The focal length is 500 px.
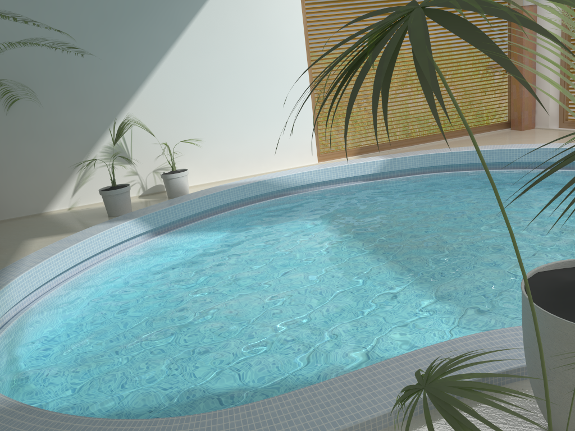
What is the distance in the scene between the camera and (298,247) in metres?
5.39

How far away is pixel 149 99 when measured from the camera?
7.50 meters

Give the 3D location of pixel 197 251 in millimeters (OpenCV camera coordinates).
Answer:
(-1027, 413, 5674)

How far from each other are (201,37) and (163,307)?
4750mm

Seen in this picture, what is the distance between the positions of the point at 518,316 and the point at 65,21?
6758mm

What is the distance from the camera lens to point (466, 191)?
6.72m

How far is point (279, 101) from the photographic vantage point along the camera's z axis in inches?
320

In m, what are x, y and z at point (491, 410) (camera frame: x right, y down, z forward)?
(0.92, 0.88, 2.23)

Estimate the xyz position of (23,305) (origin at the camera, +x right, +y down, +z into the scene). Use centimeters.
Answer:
(-251, 85, 473)

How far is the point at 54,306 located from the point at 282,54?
5.20 m

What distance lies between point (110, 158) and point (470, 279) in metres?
5.57

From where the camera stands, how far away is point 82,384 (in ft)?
10.9

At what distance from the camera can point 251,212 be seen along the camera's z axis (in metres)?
7.04

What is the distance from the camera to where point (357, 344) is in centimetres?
337

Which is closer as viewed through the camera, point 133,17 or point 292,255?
point 292,255

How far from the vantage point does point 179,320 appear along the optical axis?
4048 mm

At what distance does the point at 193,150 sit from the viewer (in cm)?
786

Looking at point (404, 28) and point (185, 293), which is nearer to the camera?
point (404, 28)

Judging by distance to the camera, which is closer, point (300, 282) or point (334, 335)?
point (334, 335)

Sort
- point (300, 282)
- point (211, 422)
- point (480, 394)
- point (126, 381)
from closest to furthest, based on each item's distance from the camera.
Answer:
1. point (480, 394)
2. point (211, 422)
3. point (126, 381)
4. point (300, 282)

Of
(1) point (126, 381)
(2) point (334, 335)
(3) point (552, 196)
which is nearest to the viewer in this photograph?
(1) point (126, 381)

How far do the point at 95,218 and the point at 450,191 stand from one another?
191 inches

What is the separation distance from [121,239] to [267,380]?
11.4 feet
